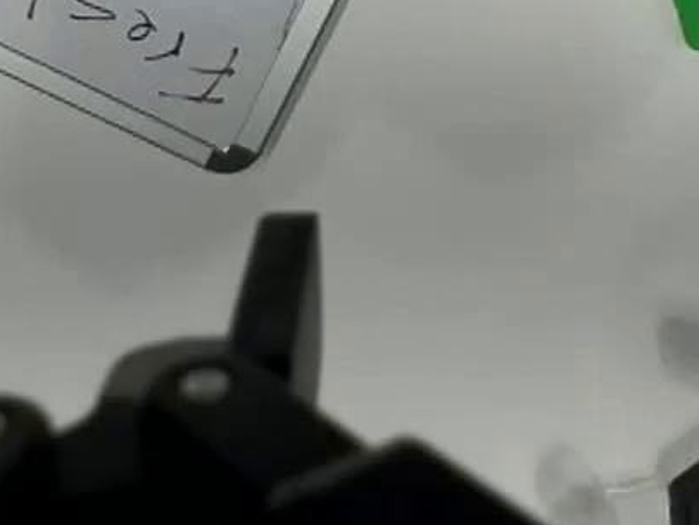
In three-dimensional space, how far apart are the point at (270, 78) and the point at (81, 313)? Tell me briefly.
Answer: The direct distance between the point at (270, 78) and the point at (81, 313) works out to 168mm.
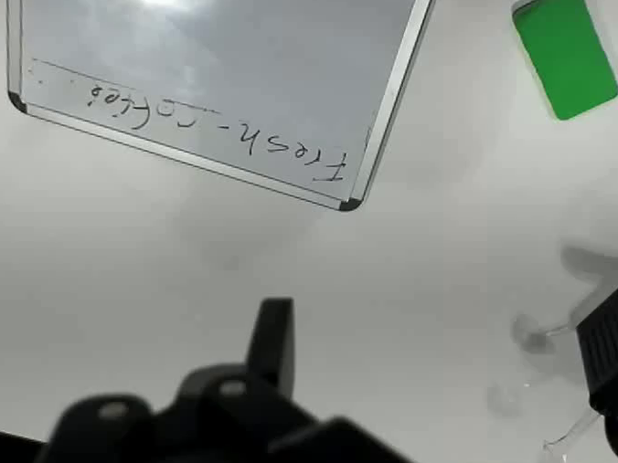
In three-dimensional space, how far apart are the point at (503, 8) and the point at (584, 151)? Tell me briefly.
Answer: The direct distance between the point at (503, 8) and the point at (584, 151) works out to 152mm.
